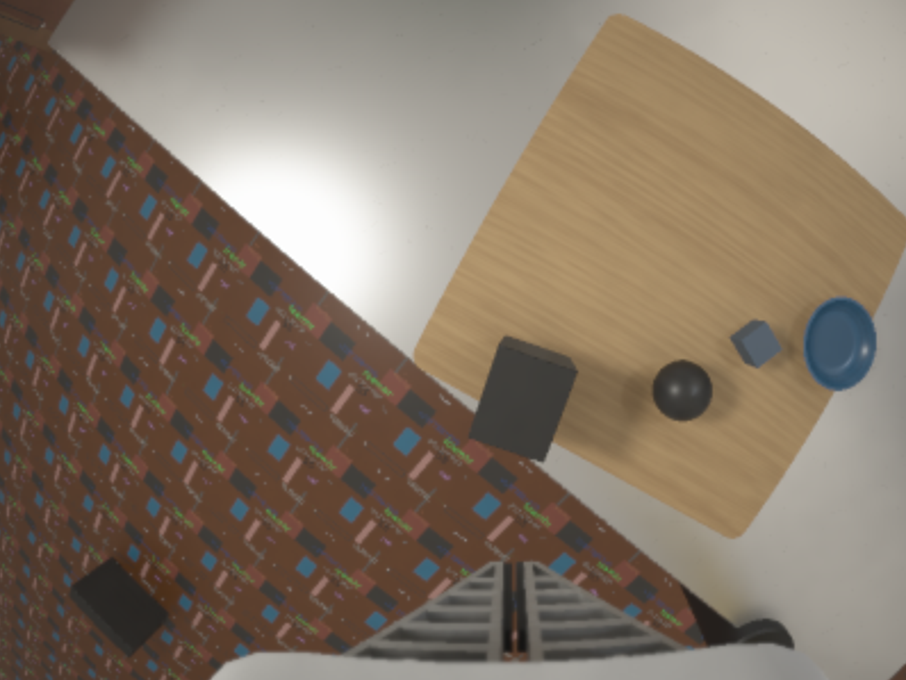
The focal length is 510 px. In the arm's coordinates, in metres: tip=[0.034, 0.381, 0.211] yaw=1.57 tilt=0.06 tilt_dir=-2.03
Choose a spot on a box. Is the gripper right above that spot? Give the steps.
Box: pixel (524, 399)
Going straight down, the gripper lands at: (527, 409)
Error right in the picture ≈ -0.002 m
Error up in the picture ≈ 0.007 m
Picture right, in the arm's axes = (cos(yaw), sin(yaw)) = (cos(1.57), sin(1.57)) = (0.001, 1.000)
Picture up, in the arm's axes = (-sin(yaw), cos(yaw)) = (-1.000, 0.001)
Move = error right * picture right + error up * picture up = -0.002 * (0.001, 1.000) + 0.007 * (-1.000, 0.001) = (-0.007, -0.002) m
New position = tip + move = (0.034, 0.381) + (-0.007, -0.002) = (0.027, 0.379) m
Distance to move = sqrt((-0.007)^2 + (-0.002)^2) = 0.007 m
Lined up (within 0.02 m)? 0.007 < 0.02, so yes
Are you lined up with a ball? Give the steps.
Ball: pixel (681, 390)
Going straight down, the gripper lands at: (527, 409)
Error right in the picture ≈ 0.116 m
Error up in the picture ≈ 0.007 m
Picture right, in the arm's axes = (cos(yaw), sin(yaw)) = (cos(1.57), sin(1.57)) = (0.001, 1.000)
Picture up, in the arm's axes = (-sin(yaw), cos(yaw)) = (-1.000, 0.001)
Move = error right * picture right + error up * picture up = 0.116 * (0.001, 1.000) + 0.007 * (-1.000, 0.001) = (-0.007, 0.116) m
New position = tip + move = (0.034, 0.381) + (-0.007, 0.116) = (0.027, 0.497) m
Distance to move = sqrt((-0.007)^2 + 0.116^2) = 0.116 m
Lined up (within 0.02 m)? 0.116 >= 0.02, so no
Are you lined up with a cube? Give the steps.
Cube: pixel (756, 342)
Going straight down, the gripper lands at: (527, 409)
Error right in the picture ≈ 0.186 m
Error up in the picture ≈ 0.043 m
Picture right, in the arm's axes = (cos(yaw), sin(yaw)) = (cos(1.57), sin(1.57)) = (0.001, 1.000)
Picture up, in the arm's axes = (-sin(yaw), cos(yaw)) = (-1.000, 0.001)
Move = error right * picture right + error up * picture up = 0.186 * (0.001, 1.000) + 0.043 * (-1.000, 0.001) = (-0.043, 0.186) m
New position = tip + move = (0.034, 0.381) + (-0.043, 0.186) = (-0.009, 0.567) m
Distance to move = sqrt((-0.043)^2 + 0.186^2) = 0.191 m
Lined up (within 0.02 m)? 0.191 >= 0.02, so no
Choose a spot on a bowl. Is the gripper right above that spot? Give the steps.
Bowl: pixel (838, 344)
Going straight down, the gripper lands at: (527, 409)
Error right in the picture ≈ 0.285 m
Error up in the picture ≈ 0.042 m
Picture right, in the arm's axes = (cos(yaw), sin(yaw)) = (cos(1.57), sin(1.57)) = (0.001, 1.000)
Picture up, in the arm's axes = (-sin(yaw), cos(yaw)) = (-1.000, 0.001)
Move = error right * picture right + error up * picture up = 0.285 * (0.001, 1.000) + 0.042 * (-1.000, 0.001) = (-0.042, 0.285) m
New position = tip + move = (0.034, 0.381) + (-0.042, 0.285) = (-0.008, 0.666) m
Distance to move = sqrt((-0.042)^2 + 0.285^2) = 0.288 m
Lined up (within 0.02 m)? 0.288 >= 0.02, so no
